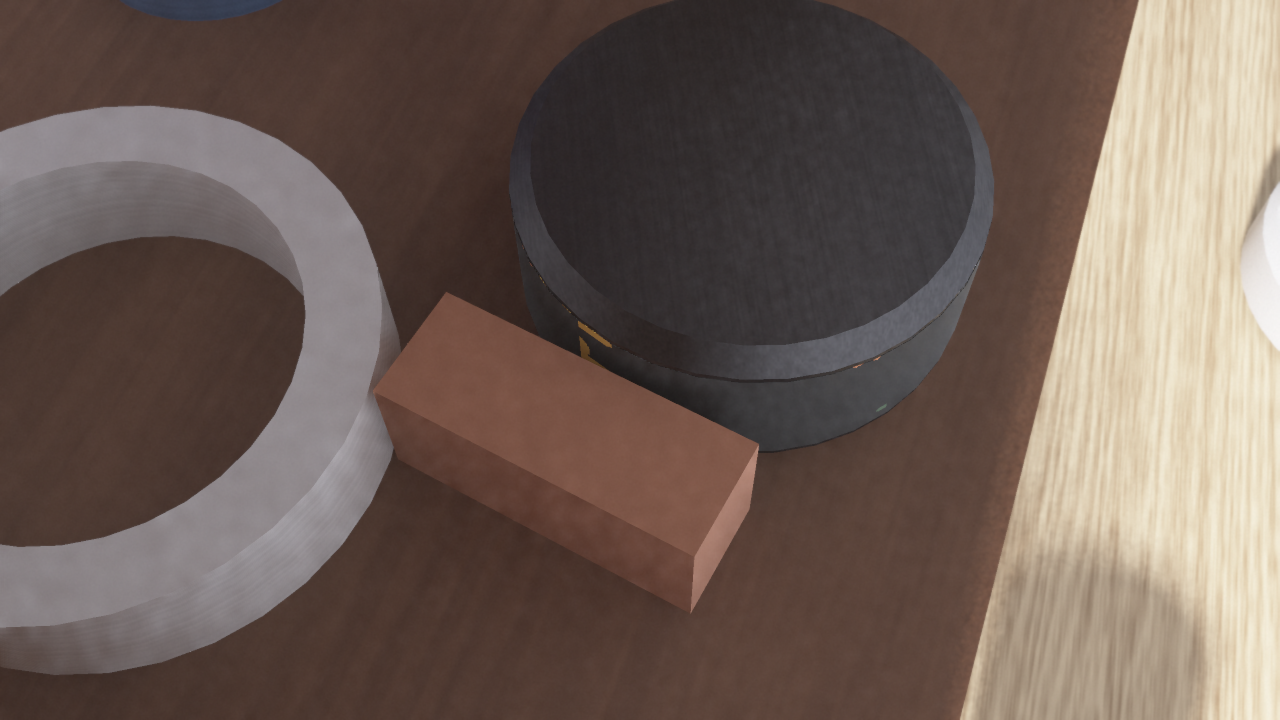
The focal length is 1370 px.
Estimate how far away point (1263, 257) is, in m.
0.600
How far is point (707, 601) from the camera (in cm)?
23.4
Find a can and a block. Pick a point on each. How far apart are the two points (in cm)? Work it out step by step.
Can: pixel (752, 212), depth ≈ 23.1 cm
Block: pixel (569, 449), depth ≈ 22.0 cm
Offset in the image plane ≈ 5.0 cm
Depth offset = 23.1 − 22.0 = 1.1 cm
Straight-line distance = √(offset in the image plane² + depth offset²) = √(5.0² + 1.1²) = 5.1 cm
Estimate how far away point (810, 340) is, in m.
0.219
